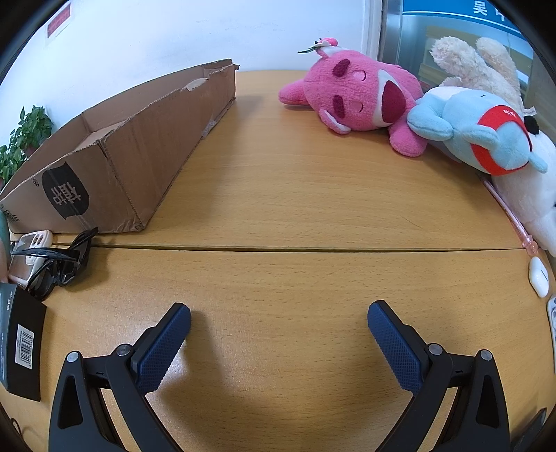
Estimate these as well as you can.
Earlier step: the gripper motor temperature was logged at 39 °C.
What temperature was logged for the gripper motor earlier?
The gripper motor temperature was logged at 39 °C.

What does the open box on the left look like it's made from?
It appears to be made of brown cardboard.

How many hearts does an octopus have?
An octopus has three hearts.

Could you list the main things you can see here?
Plush toys, an open box, a black cable, a green plant, gripper fingers and a wooden surface.

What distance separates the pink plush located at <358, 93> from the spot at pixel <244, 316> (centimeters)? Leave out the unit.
23.9

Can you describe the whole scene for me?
A two-fingered gripper with blue pads reaches over a light wooden surface that is mostly clear in the middle. An open box, a dark cable and some smaller items sit on the left, with a green plant behind them. Several soft toys in pink, blue and white are gathered at the upper right.

